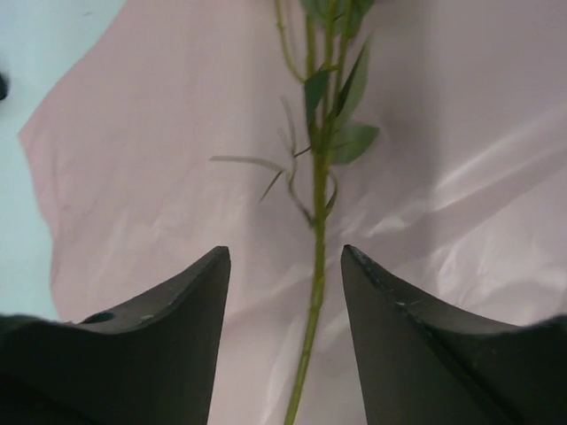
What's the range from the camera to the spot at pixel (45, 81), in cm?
The camera is 34 cm from the spot at pixel (45, 81).
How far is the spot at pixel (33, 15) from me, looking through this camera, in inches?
14 in.
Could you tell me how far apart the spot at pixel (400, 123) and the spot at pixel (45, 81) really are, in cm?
They're about 35 cm apart.
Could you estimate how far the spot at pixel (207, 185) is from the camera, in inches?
Depth: 10 in.
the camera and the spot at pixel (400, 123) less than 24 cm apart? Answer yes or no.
yes
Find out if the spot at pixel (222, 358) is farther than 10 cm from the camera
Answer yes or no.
yes
